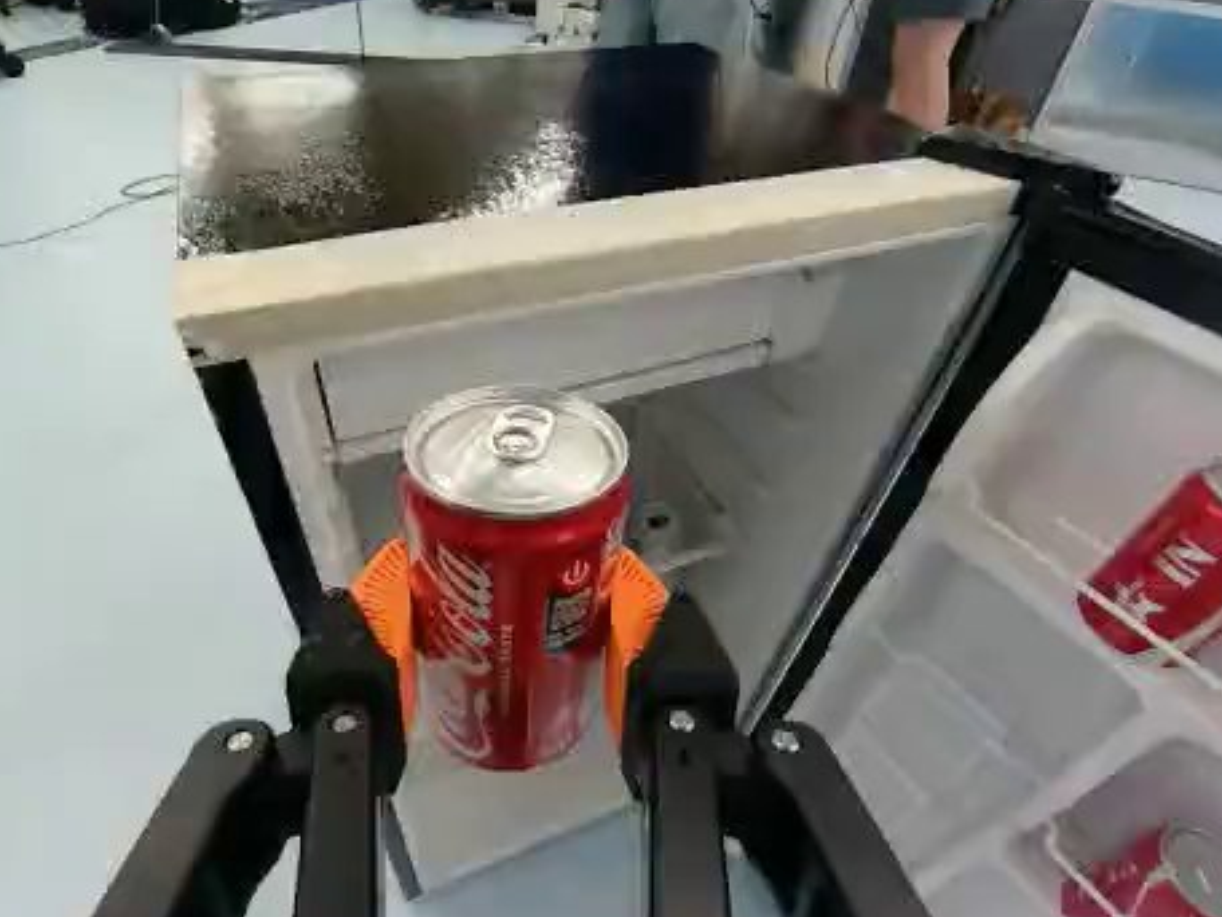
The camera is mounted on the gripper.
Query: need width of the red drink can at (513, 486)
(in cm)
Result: 5.1 centimeters
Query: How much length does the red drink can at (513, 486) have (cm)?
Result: 11.5 centimeters
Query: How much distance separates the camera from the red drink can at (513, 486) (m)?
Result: 0.154 meters
